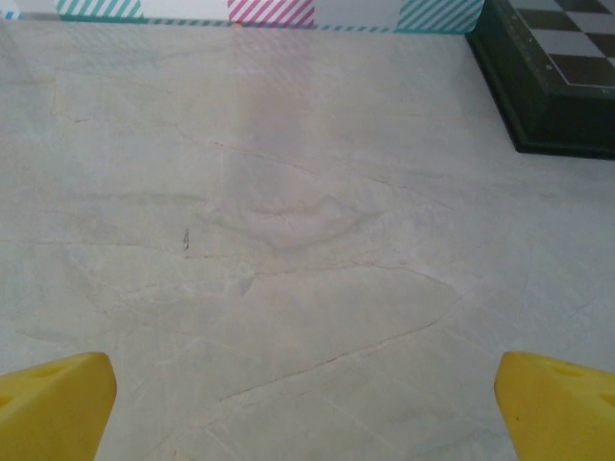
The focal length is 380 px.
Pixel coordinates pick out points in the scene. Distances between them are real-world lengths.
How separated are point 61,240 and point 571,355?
24.7cm

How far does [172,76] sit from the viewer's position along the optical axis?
0.299m

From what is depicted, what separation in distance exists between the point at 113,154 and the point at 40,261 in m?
0.083

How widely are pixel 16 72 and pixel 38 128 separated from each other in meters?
0.086

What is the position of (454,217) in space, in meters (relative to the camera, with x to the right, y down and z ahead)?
(0.086, -0.008, 0.212)

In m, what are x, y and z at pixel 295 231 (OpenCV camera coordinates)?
(-0.003, 0.000, 0.201)

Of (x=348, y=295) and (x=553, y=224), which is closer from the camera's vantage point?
(x=348, y=295)

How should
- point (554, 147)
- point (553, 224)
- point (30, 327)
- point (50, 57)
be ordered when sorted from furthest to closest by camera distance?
1. point (50, 57)
2. point (554, 147)
3. point (553, 224)
4. point (30, 327)

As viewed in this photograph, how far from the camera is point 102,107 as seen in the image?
0.880 ft

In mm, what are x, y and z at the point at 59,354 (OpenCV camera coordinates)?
(-100, 51, 154)

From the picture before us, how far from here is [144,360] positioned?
6.09 inches

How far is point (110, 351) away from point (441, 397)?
0.137 m

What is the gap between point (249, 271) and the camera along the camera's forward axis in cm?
18.5

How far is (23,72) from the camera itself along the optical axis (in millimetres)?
294

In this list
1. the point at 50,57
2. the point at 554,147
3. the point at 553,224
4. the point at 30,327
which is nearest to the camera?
the point at 30,327

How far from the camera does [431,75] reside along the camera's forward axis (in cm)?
31.6

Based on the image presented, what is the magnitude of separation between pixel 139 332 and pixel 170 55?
255mm

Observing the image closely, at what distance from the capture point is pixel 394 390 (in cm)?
15.1

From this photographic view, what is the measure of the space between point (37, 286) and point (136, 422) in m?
0.084

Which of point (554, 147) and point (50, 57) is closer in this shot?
point (554, 147)

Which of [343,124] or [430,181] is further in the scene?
[343,124]

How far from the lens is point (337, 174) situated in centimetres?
23.1

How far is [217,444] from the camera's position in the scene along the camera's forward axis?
136mm
